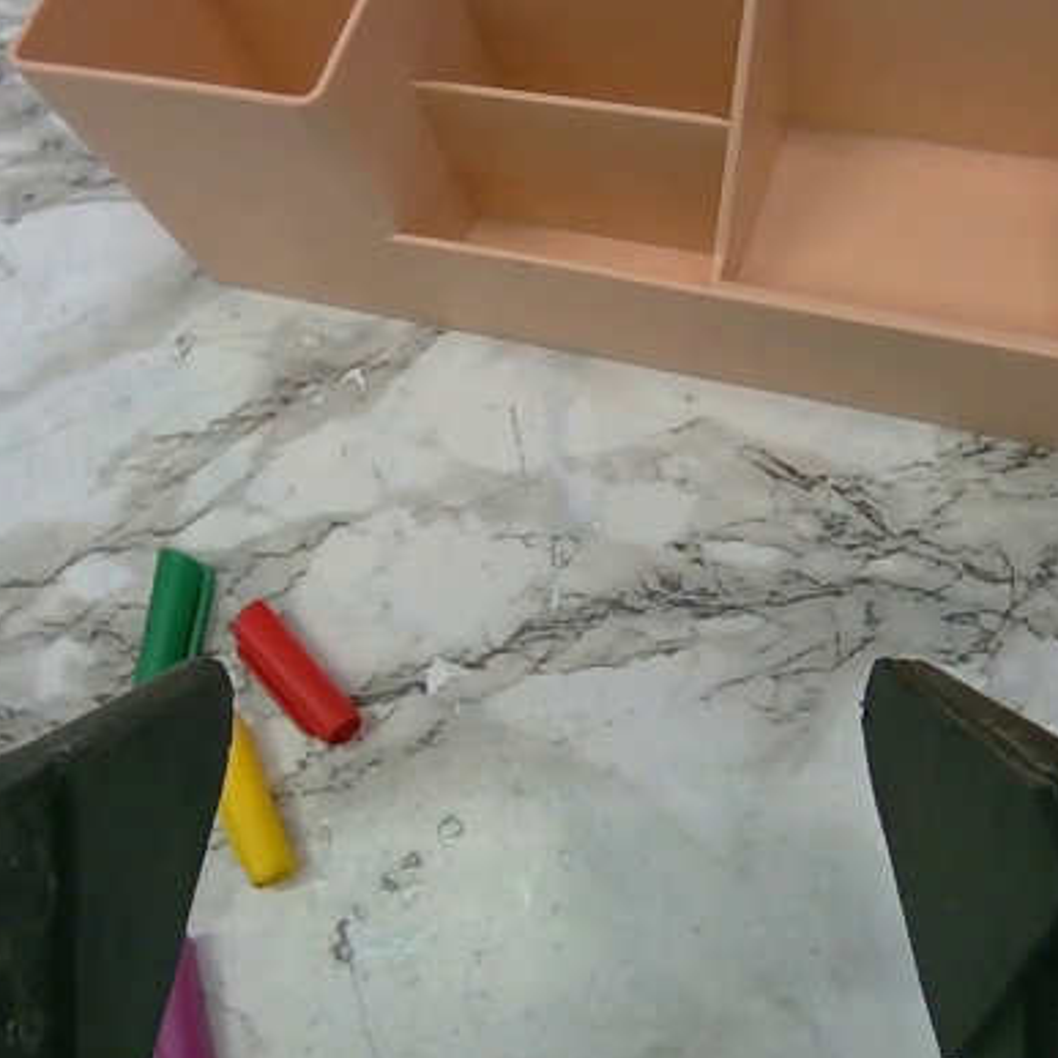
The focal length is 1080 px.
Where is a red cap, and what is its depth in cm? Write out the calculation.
Position in the image: (272, 652)
Endpoints: (238, 615), (346, 739)
Size in pixels = sqrt((346 - 238)^2 + (739 - 615)^2) = 164 px
True size ≈ 4.2 cm
Distance = focal length * true size / size in pixels = 1080 * 4.2 / 164 = 27.7 cm
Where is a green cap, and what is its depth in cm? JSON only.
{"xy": [181, 600], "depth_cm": 27.6}
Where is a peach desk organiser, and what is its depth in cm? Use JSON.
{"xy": [690, 181], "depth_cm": 25.2}
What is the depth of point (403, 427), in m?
0.291
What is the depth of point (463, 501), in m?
0.280
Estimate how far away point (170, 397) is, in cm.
31.0
